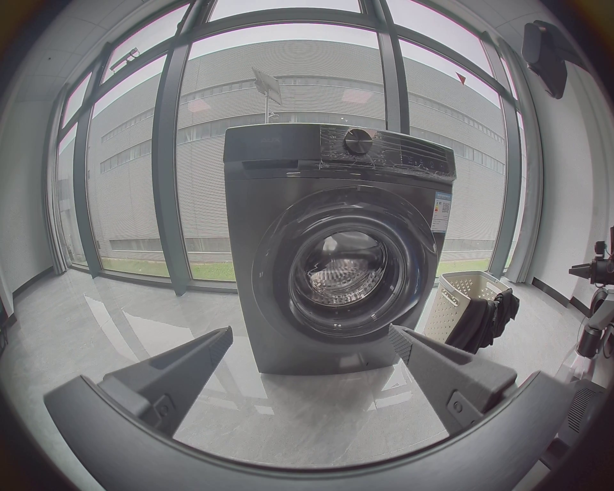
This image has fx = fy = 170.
The distance from the camera to the machine seen at (338, 243) is 0.42 metres.
Measured from the camera, the spot at (263, 105) is 0.78 metres away.
In the real scene, the spot at (454, 259) and the machine seen at (338, 243) are separated by 1.43 metres, point to point.
The distance separating the spot at (272, 204) and the spot at (317, 192) is roughly 0.10 metres.
